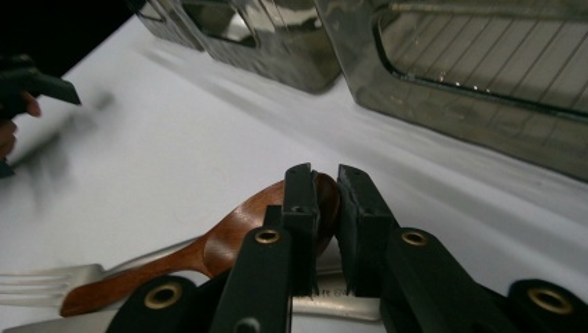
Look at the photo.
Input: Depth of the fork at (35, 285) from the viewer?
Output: 19.9 cm.
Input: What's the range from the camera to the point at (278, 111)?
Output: About 19.2 cm.
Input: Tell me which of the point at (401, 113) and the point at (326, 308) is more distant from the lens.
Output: That would be the point at (401, 113).
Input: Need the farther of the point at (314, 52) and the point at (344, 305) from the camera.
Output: Looks like the point at (314, 52).
